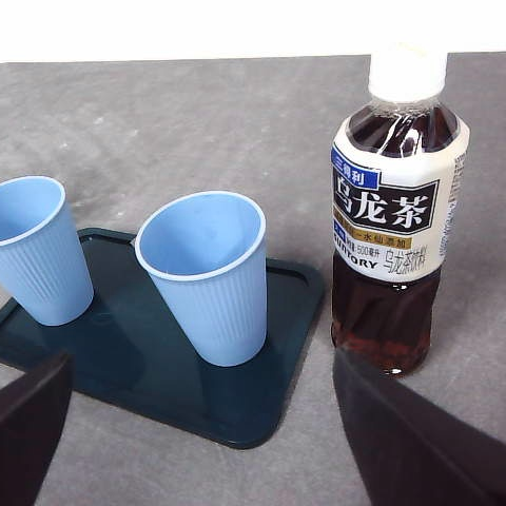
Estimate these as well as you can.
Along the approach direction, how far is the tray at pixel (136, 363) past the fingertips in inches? 8.1 in
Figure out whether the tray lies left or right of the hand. left
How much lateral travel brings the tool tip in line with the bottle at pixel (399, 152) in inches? right 3.3 in
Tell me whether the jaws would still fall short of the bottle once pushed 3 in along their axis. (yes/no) yes
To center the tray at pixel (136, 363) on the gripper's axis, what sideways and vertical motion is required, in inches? left 2.0 in and down 5.5 in
